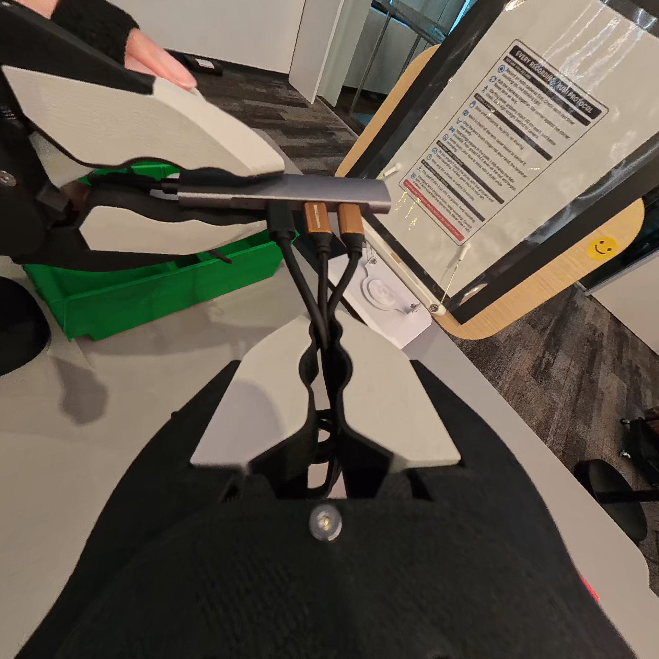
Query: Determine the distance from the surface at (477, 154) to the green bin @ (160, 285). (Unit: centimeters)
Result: 40.7 centimeters
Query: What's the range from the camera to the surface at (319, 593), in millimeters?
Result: 42 millimeters
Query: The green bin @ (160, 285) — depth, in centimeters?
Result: 30.6 centimeters
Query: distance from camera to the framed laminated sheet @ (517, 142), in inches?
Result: 12.5 inches
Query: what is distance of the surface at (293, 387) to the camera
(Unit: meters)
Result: 0.084 meters
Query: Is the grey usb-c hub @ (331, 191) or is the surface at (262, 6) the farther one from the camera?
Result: the surface at (262, 6)
